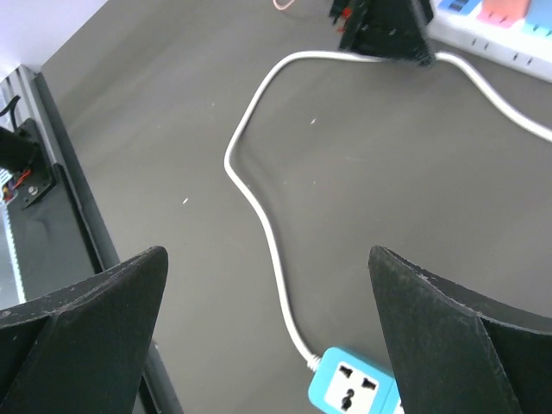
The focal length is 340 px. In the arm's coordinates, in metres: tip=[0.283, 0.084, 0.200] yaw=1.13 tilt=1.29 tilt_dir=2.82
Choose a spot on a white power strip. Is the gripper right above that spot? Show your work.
White power strip: pixel (522, 47)
Going straight down, the gripper lands at: (342, 305)
Error right in the picture ~ 0.185 m
Error up in the picture ~ 0.213 m
Picture right, in the arm's axes = (cos(yaw), sin(yaw)) = (cos(1.13), sin(1.13)) = (0.427, 0.904)
Picture up, in the arm's axes = (-sin(yaw), cos(yaw)) = (-0.904, 0.427)
Move = error right * picture right + error up * picture up = 0.185 * (0.427, 0.904) + 0.213 * (-0.904, 0.427) = (-0.114, 0.258) m
Goal = tip + move = (0.283, 0.084) + (-0.114, 0.258) = (0.169, 0.342) m
Distance to move = sqrt((-0.114)**2 + 0.258**2) = 0.282 m
Lined up (within 0.02 m)? 0.282 >= 0.02, so no
